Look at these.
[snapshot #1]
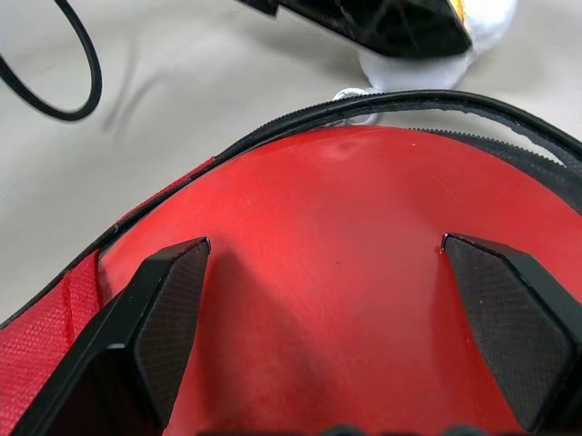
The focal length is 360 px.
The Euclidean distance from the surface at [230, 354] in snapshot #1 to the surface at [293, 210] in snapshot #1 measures 4.6cm.
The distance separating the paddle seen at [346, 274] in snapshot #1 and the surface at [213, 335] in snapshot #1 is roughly 4.0cm.
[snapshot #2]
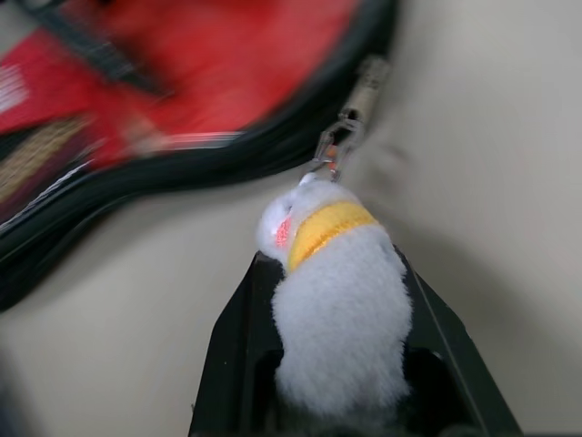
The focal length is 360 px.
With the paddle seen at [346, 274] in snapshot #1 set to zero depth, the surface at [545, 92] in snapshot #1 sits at 7.8cm.
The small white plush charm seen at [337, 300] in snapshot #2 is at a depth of 6.0cm.
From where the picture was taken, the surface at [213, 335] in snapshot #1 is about 9.6cm away.
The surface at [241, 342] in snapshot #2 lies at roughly 6.1cm from the camera.
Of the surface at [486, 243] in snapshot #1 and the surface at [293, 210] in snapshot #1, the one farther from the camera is the surface at [293, 210] in snapshot #1.
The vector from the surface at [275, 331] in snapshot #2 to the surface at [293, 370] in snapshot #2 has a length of 0.7cm.
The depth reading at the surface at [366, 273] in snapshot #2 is 6.2cm.
